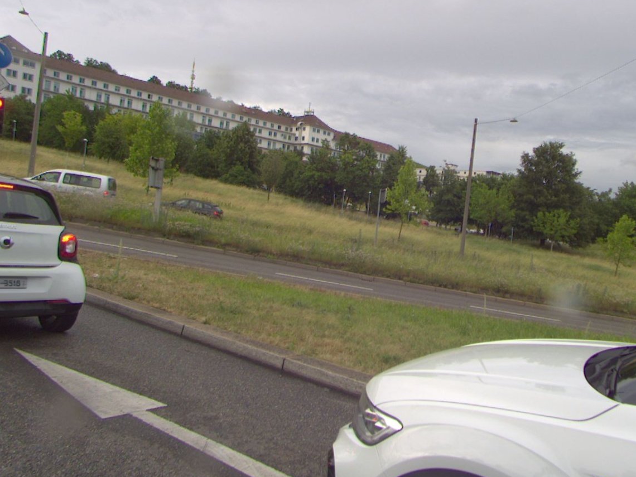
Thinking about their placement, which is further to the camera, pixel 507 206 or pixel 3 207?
pixel 507 206

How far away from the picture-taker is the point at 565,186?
7071cm

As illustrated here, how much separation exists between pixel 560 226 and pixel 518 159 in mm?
11350

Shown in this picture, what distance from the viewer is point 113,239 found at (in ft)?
65.5

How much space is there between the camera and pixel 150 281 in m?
10.2

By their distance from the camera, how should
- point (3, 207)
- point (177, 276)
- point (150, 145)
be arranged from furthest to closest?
point (150, 145) → point (177, 276) → point (3, 207)

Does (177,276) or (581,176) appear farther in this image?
(581,176)

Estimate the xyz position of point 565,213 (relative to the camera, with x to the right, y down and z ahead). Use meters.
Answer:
(30.54, -2.94, 64.73)

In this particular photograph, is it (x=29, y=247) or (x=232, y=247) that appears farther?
(x=232, y=247)

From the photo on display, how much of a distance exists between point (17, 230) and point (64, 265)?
580 millimetres

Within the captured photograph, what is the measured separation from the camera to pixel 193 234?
21458 millimetres

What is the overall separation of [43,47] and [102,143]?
121ft

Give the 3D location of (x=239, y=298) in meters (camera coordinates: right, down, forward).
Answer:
(-1.26, 0.94, 9.34)

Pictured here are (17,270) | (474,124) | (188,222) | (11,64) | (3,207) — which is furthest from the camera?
(474,124)

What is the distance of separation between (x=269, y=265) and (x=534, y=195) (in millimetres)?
62486

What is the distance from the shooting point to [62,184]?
29197 millimetres

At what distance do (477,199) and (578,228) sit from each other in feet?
52.4

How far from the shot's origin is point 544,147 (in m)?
73.2

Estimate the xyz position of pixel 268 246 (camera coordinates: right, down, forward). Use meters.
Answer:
(-1.80, 0.27, 21.10)

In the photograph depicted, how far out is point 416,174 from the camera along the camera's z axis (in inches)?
1764

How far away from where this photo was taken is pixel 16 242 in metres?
5.42

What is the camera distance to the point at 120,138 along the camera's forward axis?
78257mm

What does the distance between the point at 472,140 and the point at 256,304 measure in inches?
1421
